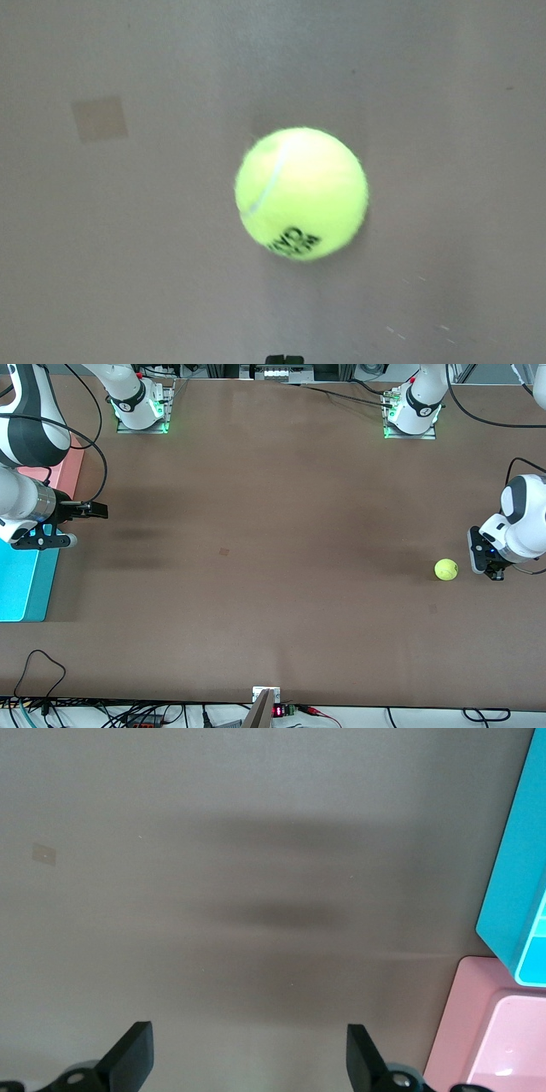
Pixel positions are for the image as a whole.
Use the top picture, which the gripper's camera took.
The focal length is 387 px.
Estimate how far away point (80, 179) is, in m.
0.232
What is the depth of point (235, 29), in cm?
21.4
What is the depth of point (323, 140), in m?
0.182
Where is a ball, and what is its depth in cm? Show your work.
Pixel: (301, 194)
Edge pixels: (240, 167), (363, 219)
Span in pixels = sqrt((363 - 240)^2 + (219 - 167)^2) = 134 px
Real span ≈ 6.5 cm
Distance from the camera = focal length * real span / span in pixels = 387 * 6.5 / 134 = 18.8 cm
